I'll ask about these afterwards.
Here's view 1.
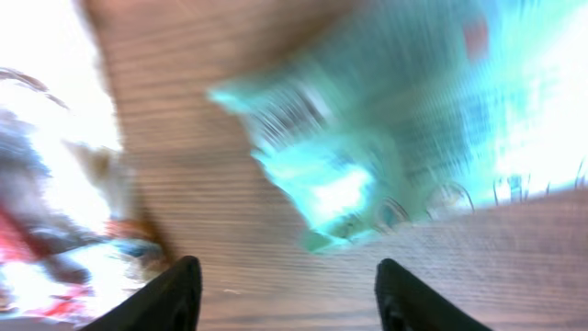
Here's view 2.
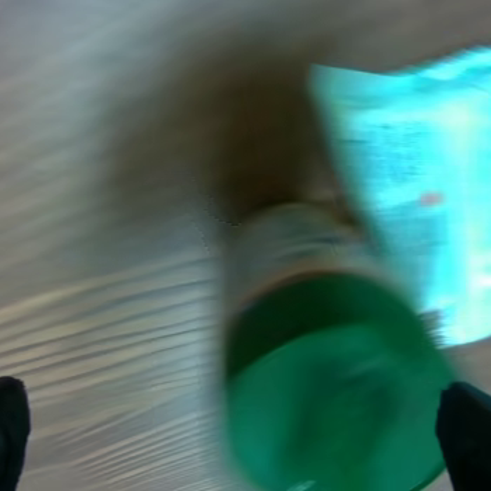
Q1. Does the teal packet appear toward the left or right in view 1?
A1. right

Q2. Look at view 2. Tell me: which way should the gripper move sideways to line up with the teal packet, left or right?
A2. right

